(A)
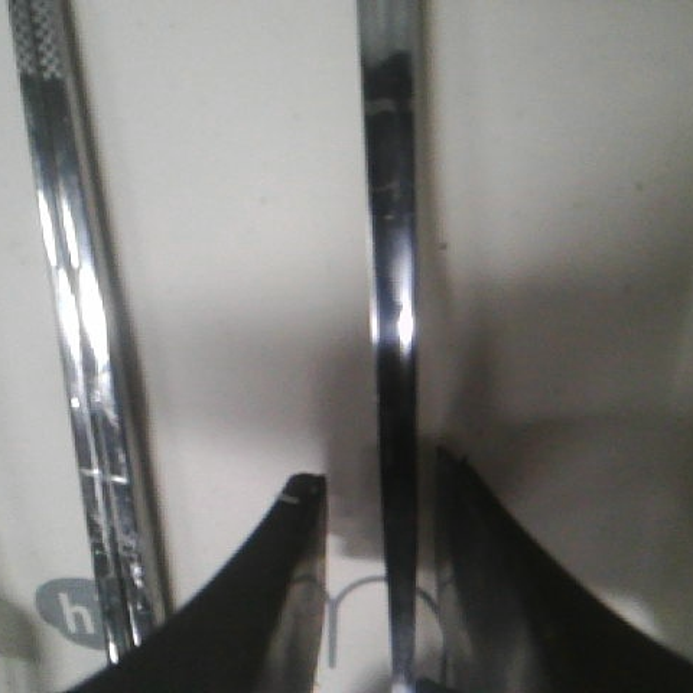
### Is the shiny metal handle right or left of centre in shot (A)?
left

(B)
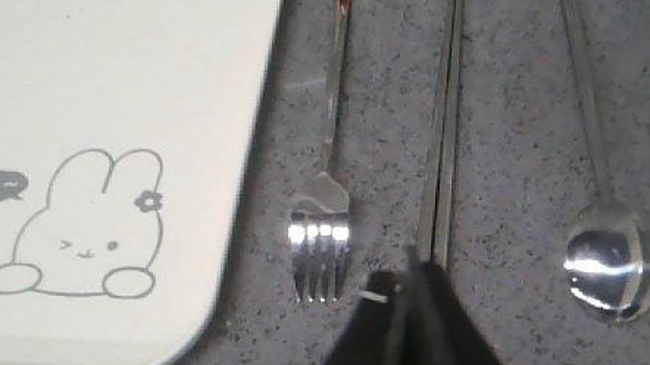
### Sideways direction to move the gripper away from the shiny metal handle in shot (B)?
left

